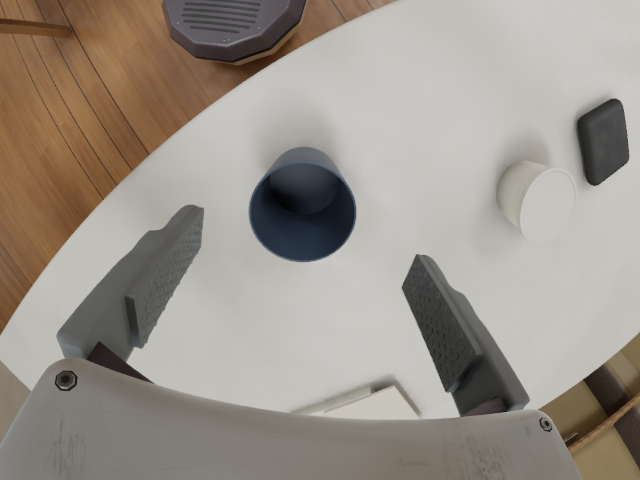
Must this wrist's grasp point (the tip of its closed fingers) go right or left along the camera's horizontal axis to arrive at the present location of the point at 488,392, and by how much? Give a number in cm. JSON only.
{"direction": "right", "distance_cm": 5.9}

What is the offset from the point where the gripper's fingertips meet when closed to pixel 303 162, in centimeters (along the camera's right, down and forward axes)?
(-0.9, -7.2, 11.1)

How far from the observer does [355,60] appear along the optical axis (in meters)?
0.320

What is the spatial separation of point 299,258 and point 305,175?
12.2 cm

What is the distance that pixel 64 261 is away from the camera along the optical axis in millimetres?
425

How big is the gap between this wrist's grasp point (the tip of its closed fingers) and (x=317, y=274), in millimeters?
307

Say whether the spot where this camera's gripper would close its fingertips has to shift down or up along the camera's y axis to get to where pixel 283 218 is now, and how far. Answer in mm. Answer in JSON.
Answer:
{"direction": "up", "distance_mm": 31}

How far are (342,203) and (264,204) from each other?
88 millimetres

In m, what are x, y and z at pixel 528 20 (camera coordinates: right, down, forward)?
(0.297, -0.312, 0.282)

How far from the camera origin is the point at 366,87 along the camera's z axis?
1.101 ft

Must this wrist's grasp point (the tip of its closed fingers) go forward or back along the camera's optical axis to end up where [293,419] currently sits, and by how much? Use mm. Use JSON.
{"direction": "back", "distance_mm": 103}

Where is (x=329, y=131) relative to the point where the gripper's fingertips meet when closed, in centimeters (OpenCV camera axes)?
(1.7, -13.9, 21.3)

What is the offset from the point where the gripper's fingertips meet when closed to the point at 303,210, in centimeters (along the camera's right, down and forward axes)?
(-1.6, -4.4, 24.9)

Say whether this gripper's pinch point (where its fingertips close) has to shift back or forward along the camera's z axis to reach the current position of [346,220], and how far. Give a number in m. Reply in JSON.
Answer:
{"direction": "forward", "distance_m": 0.164}

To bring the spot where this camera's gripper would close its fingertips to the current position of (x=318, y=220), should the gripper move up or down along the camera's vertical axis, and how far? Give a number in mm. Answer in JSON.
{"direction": "up", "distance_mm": 29}

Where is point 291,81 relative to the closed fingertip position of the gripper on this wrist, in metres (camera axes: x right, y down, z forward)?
(-0.029, -0.194, 0.184)

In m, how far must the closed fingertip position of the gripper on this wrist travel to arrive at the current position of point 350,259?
0.299

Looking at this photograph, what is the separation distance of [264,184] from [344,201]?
0.091m

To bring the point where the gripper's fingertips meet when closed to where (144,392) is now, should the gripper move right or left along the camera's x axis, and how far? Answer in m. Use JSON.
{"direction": "left", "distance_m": 0.022}

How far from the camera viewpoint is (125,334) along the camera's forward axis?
0.074 m
